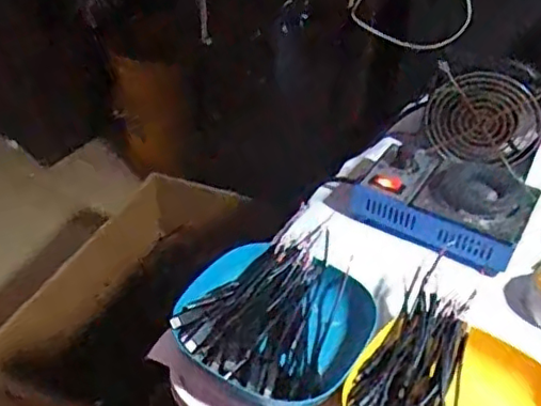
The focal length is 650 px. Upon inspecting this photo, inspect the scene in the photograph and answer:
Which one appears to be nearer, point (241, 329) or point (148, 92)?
point (241, 329)

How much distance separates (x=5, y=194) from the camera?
5.449ft

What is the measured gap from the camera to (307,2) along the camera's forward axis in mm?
909

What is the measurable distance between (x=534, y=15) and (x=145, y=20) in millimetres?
726

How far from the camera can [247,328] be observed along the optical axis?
47.9cm

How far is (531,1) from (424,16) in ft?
0.408

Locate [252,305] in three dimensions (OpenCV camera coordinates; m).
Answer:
(-0.014, 0.079, 0.498)

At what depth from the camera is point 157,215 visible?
3.626 ft

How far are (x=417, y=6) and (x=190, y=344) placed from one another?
1.801ft

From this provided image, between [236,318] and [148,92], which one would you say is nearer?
[236,318]

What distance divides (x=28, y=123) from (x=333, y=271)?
1.180 meters

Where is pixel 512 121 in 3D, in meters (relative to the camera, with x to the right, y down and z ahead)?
(0.242, -0.082, 0.654)

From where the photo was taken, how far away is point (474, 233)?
566 mm

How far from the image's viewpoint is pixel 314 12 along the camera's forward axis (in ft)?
3.013

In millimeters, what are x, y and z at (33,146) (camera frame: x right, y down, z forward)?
(-577, -136, 1557)

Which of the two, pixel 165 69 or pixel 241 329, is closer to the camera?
pixel 241 329

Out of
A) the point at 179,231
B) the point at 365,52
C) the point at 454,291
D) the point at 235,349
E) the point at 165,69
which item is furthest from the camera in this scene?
the point at 165,69

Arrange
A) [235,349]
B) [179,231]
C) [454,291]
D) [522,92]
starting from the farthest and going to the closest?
[179,231]
[522,92]
[454,291]
[235,349]

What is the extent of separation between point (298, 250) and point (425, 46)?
16.80 inches

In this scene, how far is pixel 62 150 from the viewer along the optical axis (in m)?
1.558

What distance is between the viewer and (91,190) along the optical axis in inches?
58.05

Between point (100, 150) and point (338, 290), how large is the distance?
107.2cm

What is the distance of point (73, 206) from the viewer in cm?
148.3
